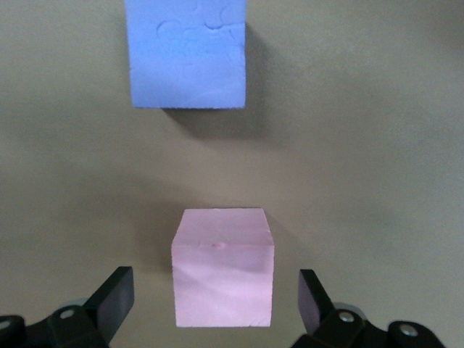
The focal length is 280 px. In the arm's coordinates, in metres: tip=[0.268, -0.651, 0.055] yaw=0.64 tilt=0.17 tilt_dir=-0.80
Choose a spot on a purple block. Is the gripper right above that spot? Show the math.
Purple block: at (222, 283)
Spot straight below the gripper: (216, 283)
Gap right in the image ≈ 0.005 m
Gap up in the image ≈ 0.003 m
Image right, in the arm's axes = (cos(yaw), sin(yaw)) = (cos(0.64), sin(0.64)) = (0.802, 0.597)
Image up, in the arm's axes = (-sin(yaw), cos(yaw)) = (-0.597, 0.802)
Move = gap right × image right + gap up × image up = 0.005 × (0.802, 0.597) + 0.003 × (-0.597, 0.802) = (0.002, 0.005) m
Goal = tip + move = (0.268, -0.651) + (0.002, 0.005) = (0.270, -0.646) m
Length of the move = √(0.002² + 0.005²) = 0.005 m
Lined up (within 0.02 m)? 0.005 < 0.02, so yes
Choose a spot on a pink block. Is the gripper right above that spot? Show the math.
Pink block: at (223, 267)
Spot straight below the gripper: (216, 283)
Gap right in the image ≈ 0.005 m
Gap up in the image ≈ 0.013 m
Image right, in the arm's axes = (cos(yaw), sin(yaw)) = (cos(0.64), sin(0.64)) = (0.802, 0.597)
Image up, in the arm's axes = (-sin(yaw), cos(yaw)) = (-0.597, 0.802)
Move = gap right × image right + gap up × image up = 0.005 × (0.802, 0.597) + 0.013 × (-0.597, 0.802) = (-0.004, 0.013) m
Goal = tip + move = (0.268, -0.651) + (-0.004, 0.013) = (0.264, -0.638) m
Length of the move = √((-0.004)² + 0.013²) = 0.014 m
Lined up (within 0.02 m)? 0.014 < 0.02, so yes
